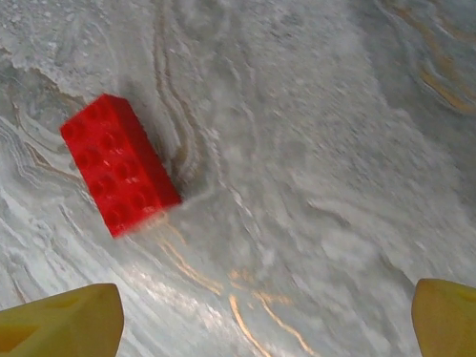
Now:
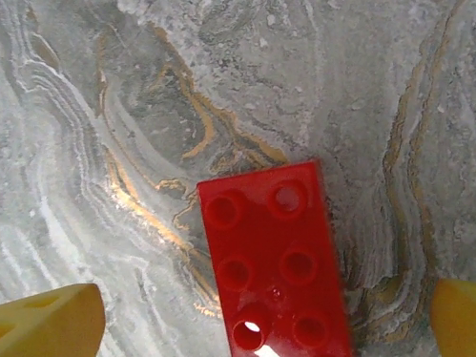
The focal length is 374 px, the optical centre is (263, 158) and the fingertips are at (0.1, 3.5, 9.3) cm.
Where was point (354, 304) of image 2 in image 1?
[169, 170]
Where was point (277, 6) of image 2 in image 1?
[86, 34]
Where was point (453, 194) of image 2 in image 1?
[192, 88]
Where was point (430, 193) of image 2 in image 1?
[182, 93]
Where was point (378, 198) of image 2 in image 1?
[160, 107]
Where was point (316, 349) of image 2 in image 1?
[128, 180]
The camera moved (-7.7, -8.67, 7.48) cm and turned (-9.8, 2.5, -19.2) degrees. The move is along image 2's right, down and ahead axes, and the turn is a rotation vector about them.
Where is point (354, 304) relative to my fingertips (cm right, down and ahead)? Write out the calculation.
Match in image 1: (169, 170)
Lens distortion: small
With the camera's turn undone = (169, 170) rotated by (9.8, -2.5, 19.2) degrees = (162, 71)
Disparity in y = 71 - 304 = -233 px
Pixels from centre = 71 - 158 = -87 px
Depth = (focal length * move down - pixels from centre * move ahead) / disparity = (374 * (-8.67) - (-87) * 7.48) / (-233) = (-3242.58 - (-650.76)) / (-233) = -2591.82 / (-233) = 11.1 cm
Right of the camera = (x - centre x) * depth / focal length = (354 - 263) * 11.1 / 374 = 2.7 cm
Down from the camera = (y - centre y) * depth / focal length = (304 - 158) * 11.1 / 374 = 4.3 cm
From the fingertips = (right, down, depth) - fingertips = (2.7, 4.3, 11.1) - (0.1, 3.5, 9.3) = (2.6, 0.8, 1.8) cm
Between the fingers? maybe
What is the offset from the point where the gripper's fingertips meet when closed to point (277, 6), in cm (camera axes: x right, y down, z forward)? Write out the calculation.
Match in image 1: (86, 34)
Lens distortion: small
With the camera's turn undone = (86, 34) rotated by (9.8, -2.5, 19.2) degrees = (117, -107)
Disparity in x = 117 - 277 = -160 px
Pixels from centre = 117 - 263 = -146 px
Depth = (focal length * move right - pixels from centre * move ahead) / disparity = (374 * (-7.7) - (-146) * 7.48) / (-160) = (-2879.8 - (-1092.08)) / (-160) = -1787.72 / (-160) = 11.2 cm
Right of the camera = (x - centre x) * depth / focal length = (277 - 263) * 11.2 / 374 = 0.4 cm
Down from the camera = (y - centre y) * depth / focal length = (6 - 158) * 11.2 / 374 = -4.6 cm
From the fingertips = (right, down, depth) - fingertips = (0.4, -4.6, 11.2) - (0.1, 3.5, 9.3) = (0.3, -8.1, 1.9) cm
Between the fingers? no
